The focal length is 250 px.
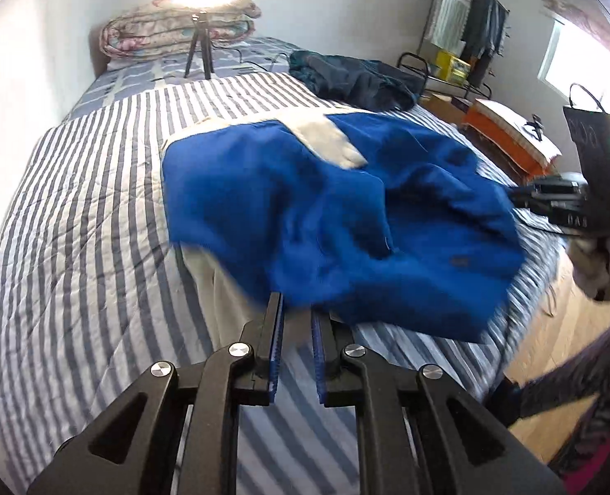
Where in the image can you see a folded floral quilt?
(151,35)

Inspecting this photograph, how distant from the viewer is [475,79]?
5.924 feet

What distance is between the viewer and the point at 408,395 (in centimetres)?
6.3

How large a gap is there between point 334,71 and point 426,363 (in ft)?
1.865

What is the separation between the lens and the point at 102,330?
16.4 centimetres

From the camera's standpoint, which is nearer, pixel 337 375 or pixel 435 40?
pixel 337 375

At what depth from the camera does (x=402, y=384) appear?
0.065 meters

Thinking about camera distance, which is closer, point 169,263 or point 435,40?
point 169,263

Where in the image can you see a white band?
[325, 135]

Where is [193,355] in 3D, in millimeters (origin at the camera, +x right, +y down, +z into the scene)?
(-86, 86, 172)

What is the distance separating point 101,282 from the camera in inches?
7.44

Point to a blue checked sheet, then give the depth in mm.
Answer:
[140,73], 571 mm

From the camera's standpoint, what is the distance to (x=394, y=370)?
0.071m

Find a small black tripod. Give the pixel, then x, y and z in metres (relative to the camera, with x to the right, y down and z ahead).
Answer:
(205, 42), at (-0.255, -0.531, 0.460)

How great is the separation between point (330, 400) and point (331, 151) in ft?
0.692

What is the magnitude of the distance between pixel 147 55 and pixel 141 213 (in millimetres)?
1037

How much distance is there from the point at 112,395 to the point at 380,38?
2.618 metres

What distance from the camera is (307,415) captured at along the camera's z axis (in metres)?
0.161

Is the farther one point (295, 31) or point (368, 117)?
point (295, 31)

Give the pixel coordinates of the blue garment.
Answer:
[316,206]

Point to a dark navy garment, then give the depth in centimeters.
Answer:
(354, 80), 47.3 centimeters

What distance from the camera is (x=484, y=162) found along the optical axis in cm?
45.5

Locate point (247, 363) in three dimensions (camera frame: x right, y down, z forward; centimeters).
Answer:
(-1.8, 3.7, 7.4)
